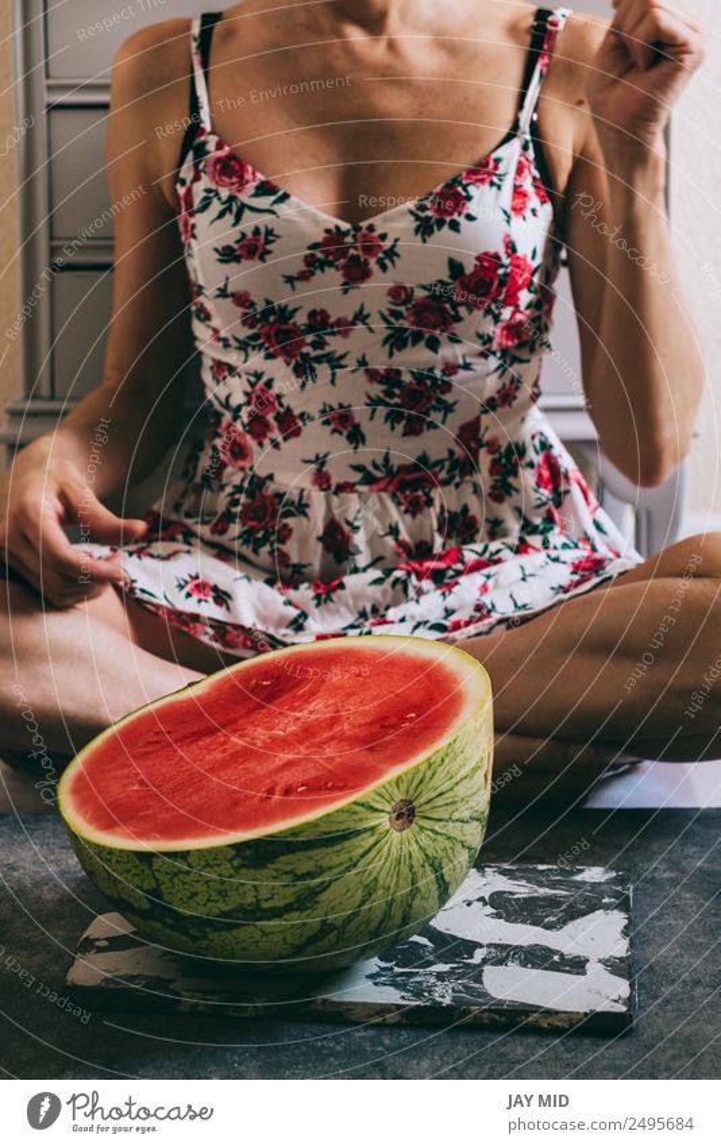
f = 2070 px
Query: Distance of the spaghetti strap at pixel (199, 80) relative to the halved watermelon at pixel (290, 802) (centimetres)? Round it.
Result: 75 cm
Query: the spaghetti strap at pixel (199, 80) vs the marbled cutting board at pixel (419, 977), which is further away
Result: the spaghetti strap
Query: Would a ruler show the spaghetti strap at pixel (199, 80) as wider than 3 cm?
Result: no
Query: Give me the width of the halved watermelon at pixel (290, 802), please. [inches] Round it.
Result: 9 in
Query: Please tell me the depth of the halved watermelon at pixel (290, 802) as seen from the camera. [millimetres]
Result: 1131 mm
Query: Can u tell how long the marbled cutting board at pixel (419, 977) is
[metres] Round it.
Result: 0.32 m
